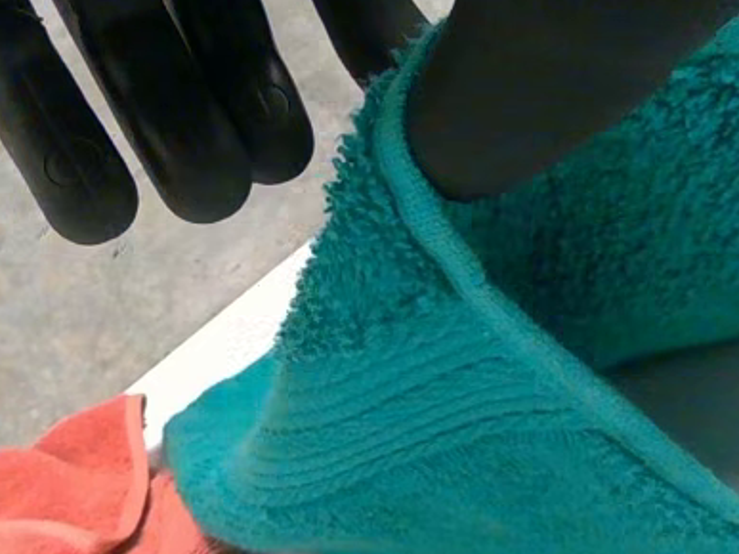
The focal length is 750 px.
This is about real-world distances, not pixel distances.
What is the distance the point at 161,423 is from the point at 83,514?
0.549ft

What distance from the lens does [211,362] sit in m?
0.567

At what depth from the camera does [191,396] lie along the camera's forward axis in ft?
1.723

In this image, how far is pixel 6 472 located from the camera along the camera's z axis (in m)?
0.382

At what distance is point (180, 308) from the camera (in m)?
0.661

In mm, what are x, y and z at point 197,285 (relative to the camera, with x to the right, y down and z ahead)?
(-155, 8, 665)

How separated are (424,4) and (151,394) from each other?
1.462 ft

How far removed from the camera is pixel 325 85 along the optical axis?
692 mm

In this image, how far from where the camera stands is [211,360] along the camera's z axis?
1.876ft

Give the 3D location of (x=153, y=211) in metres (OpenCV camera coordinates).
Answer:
(-0.189, -0.058, 0.641)

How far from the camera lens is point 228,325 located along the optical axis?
624 millimetres

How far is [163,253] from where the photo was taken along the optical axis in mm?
649

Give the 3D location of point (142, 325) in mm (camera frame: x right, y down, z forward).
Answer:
(-200, 43, 648)

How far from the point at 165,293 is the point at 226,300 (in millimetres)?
56

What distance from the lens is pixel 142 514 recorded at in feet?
1.181
